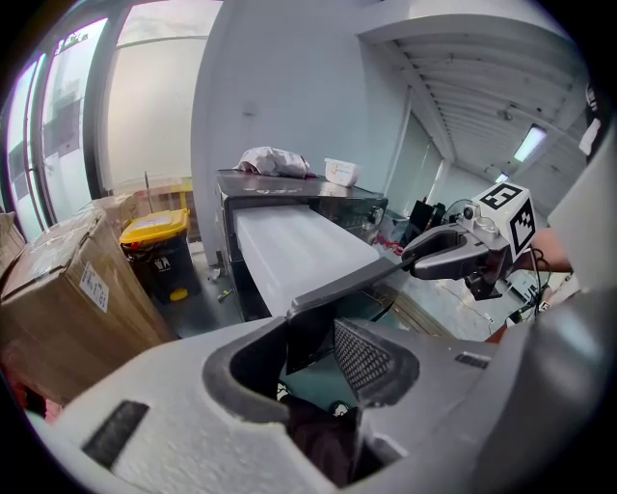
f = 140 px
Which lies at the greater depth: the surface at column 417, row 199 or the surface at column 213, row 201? the surface at column 417, row 199
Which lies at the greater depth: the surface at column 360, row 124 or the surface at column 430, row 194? the surface at column 430, row 194
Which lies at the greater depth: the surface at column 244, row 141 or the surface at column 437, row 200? the surface at column 437, row 200
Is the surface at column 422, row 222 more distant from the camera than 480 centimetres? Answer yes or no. no
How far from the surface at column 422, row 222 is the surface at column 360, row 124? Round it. 218 centimetres
